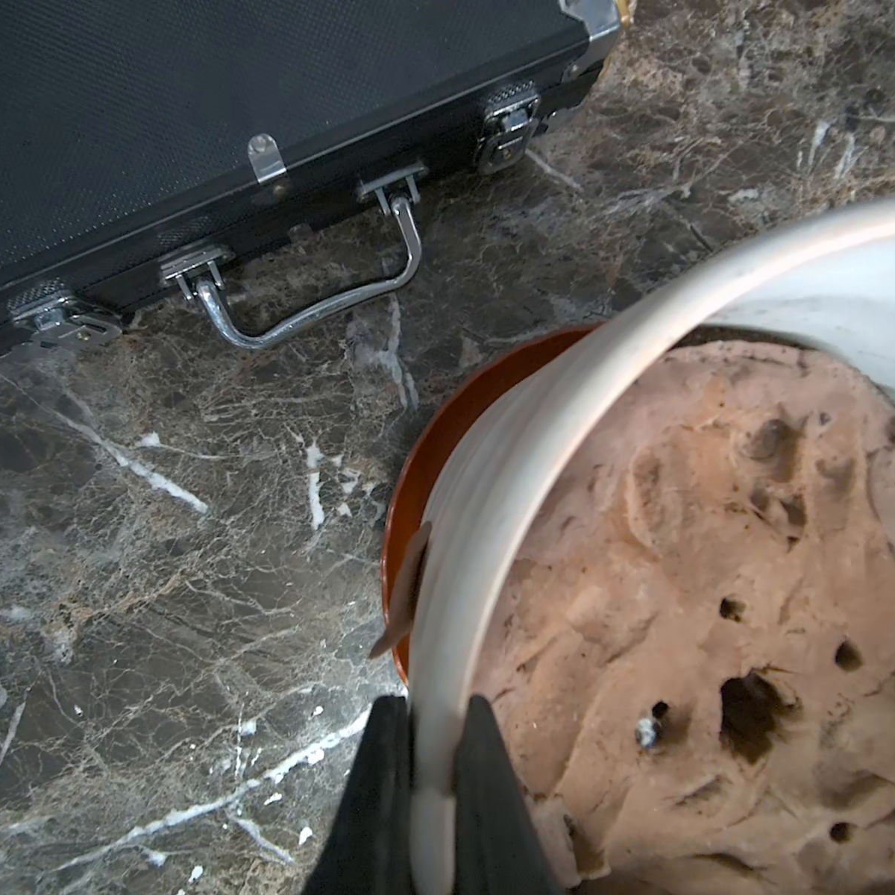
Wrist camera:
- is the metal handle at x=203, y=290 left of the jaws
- yep
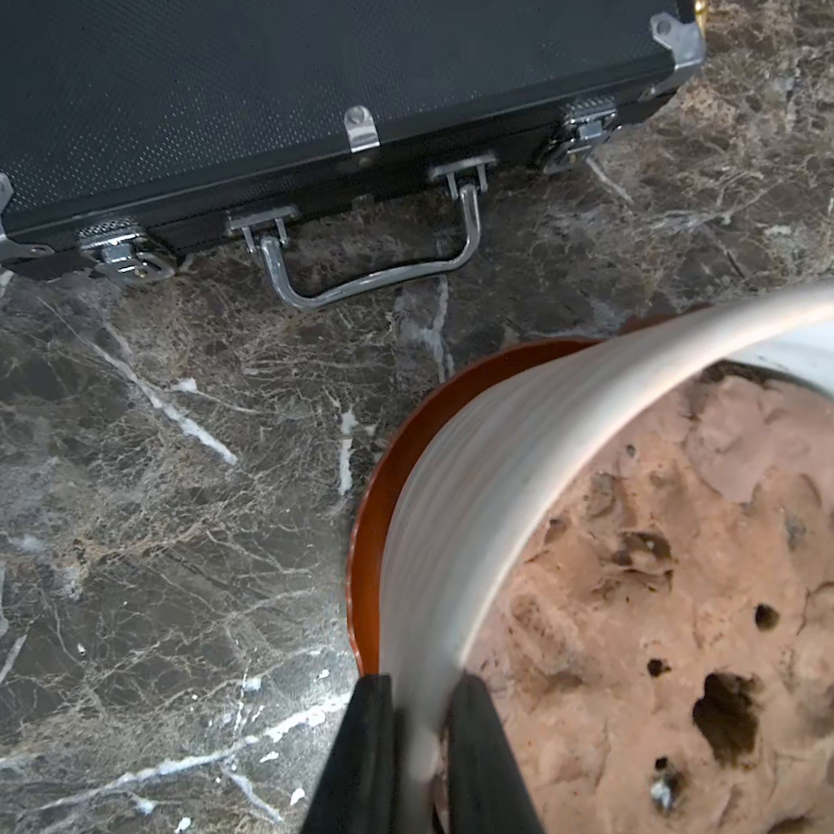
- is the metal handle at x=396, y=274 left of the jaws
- yep
